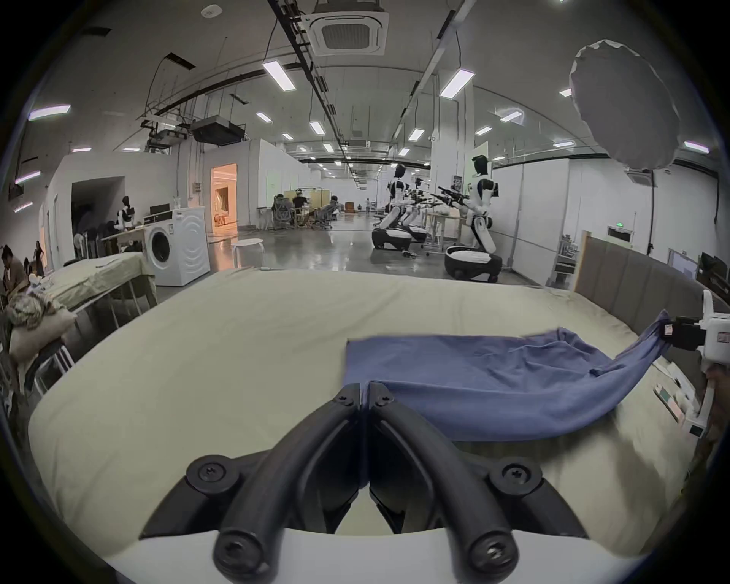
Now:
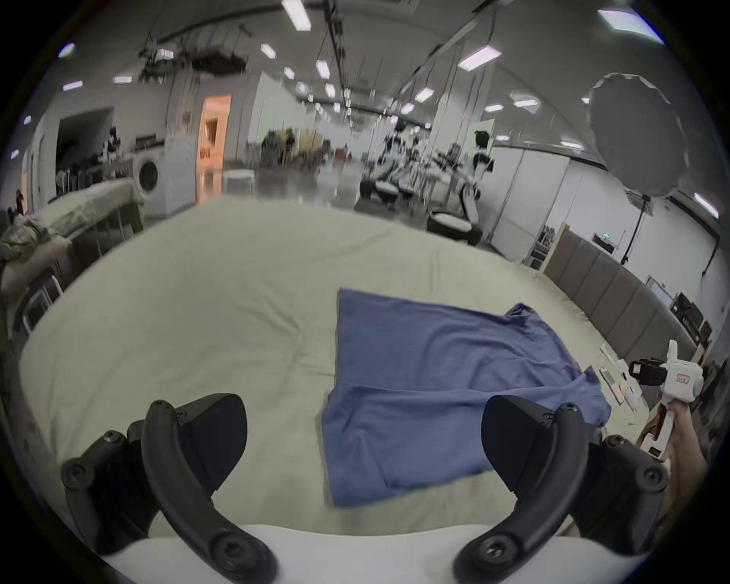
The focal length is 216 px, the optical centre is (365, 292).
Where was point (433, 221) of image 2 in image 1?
[451, 259]
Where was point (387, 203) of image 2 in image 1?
[402, 249]
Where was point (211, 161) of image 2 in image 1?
[227, 227]
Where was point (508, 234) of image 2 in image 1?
[527, 255]
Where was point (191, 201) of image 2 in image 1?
[206, 271]
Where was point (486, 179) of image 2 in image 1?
[494, 204]
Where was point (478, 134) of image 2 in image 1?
[475, 160]
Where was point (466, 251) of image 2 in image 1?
[490, 292]
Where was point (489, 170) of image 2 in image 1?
[495, 194]
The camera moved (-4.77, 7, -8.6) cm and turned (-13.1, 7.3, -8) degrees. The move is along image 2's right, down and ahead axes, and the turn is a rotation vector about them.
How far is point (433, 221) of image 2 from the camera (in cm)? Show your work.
Match in image 1: (451, 259)
Lens distortion: small
Corrected for the turn = (451, 259) rotated by (13.1, -7.3, 8) degrees = (432, 219)
Shift in y = 219 - 221 = -2 px, too small to triangulate
Depth ~ 256.9 cm
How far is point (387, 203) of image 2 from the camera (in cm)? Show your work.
Match in image 1: (402, 249)
Lens distortion: small
Corrected for the turn = (402, 249) rotated by (13.1, -7.3, 8) degrees = (385, 200)
Shift in y = 200 - 203 = -3 px, too small to triangulate
Depth ~ 363.9 cm
